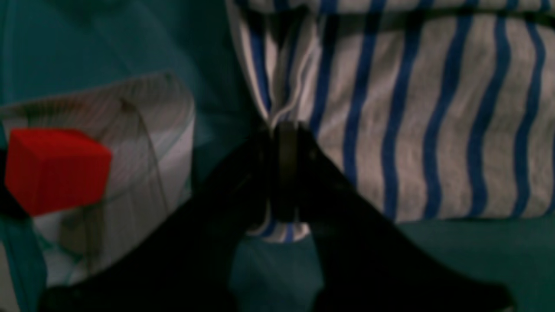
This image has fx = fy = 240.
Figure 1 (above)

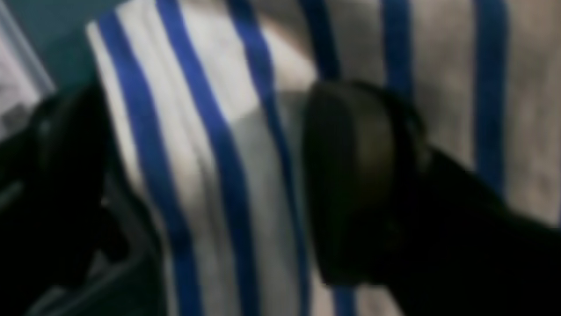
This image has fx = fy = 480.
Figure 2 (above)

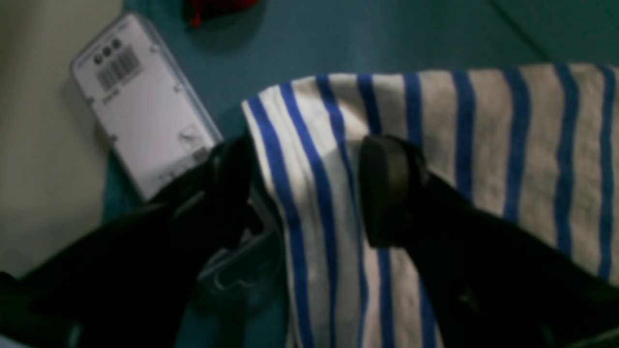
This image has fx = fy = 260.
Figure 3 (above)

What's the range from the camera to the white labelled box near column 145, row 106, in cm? Roughly 12.8 cm.
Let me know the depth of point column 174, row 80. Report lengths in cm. Roughly 12.5 cm.
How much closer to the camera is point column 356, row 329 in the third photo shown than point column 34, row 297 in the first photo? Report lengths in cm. 3.6 cm.
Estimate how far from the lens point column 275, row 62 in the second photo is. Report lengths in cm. Roughly 11.7 cm.
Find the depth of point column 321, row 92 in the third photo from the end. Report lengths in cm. Roughly 10.6 cm.
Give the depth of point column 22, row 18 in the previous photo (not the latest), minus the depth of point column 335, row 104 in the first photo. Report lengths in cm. 2.8 cm.
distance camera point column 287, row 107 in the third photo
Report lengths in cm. Roughly 11.7 cm.
